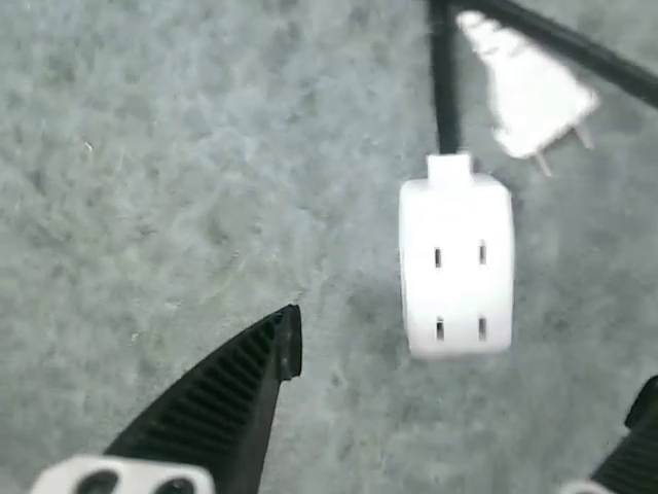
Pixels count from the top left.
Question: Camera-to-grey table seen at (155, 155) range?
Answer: about 136 millimetres

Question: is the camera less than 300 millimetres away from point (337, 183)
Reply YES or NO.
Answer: YES

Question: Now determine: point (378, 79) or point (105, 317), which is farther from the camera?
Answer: point (105, 317)

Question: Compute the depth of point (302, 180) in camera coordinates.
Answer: about 139 millimetres

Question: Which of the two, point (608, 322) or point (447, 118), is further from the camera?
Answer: point (608, 322)

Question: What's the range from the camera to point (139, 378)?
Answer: about 173 millimetres

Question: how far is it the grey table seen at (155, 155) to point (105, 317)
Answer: about 63 millimetres

